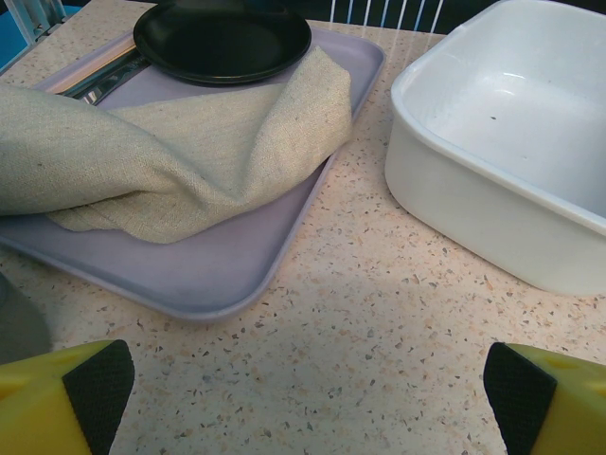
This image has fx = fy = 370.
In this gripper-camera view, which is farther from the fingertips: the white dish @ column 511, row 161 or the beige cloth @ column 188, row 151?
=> The white dish.
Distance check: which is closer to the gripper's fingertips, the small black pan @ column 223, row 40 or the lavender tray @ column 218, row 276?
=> The lavender tray.
